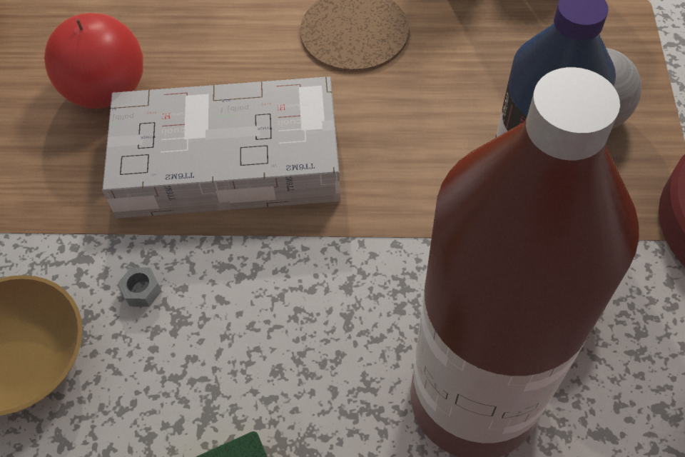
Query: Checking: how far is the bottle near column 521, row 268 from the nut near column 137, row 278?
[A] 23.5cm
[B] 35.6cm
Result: [B] 35.6cm
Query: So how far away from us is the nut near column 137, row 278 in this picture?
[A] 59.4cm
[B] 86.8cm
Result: [A] 59.4cm
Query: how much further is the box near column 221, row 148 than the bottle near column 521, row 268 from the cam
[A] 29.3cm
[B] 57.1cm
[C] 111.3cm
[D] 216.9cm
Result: [A] 29.3cm
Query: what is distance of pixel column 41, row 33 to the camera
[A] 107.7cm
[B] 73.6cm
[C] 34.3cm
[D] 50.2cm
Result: [B] 73.6cm
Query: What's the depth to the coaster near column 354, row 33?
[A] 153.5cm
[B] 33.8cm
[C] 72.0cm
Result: [C] 72.0cm
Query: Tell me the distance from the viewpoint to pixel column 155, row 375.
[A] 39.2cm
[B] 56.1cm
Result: [B] 56.1cm
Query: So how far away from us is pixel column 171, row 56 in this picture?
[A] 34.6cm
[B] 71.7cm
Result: [B] 71.7cm
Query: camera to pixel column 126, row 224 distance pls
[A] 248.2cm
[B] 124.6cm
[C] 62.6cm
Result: [C] 62.6cm
